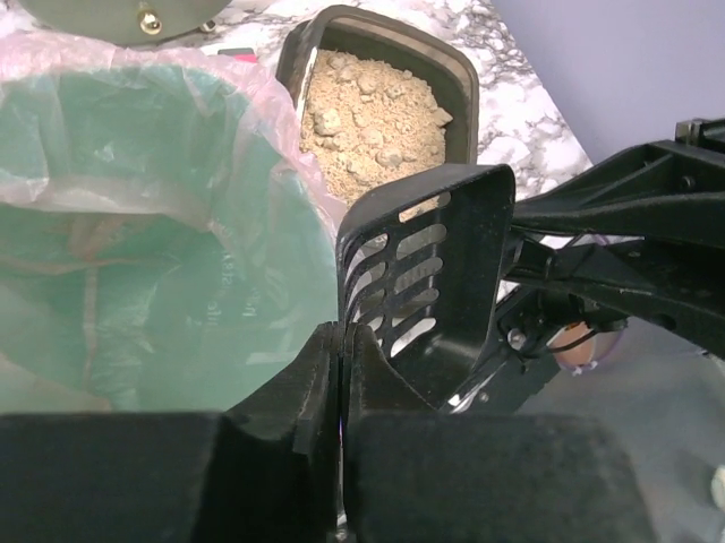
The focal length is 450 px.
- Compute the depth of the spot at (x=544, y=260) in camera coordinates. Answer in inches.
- 8.8in.
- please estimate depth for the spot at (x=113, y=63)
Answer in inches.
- 8.9in.
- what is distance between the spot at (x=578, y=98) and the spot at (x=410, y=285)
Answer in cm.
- 74.9cm.
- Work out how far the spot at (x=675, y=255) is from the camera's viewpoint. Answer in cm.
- 20.2cm.
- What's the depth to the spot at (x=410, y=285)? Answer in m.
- 0.190m.
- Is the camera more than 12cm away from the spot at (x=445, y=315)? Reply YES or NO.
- YES.
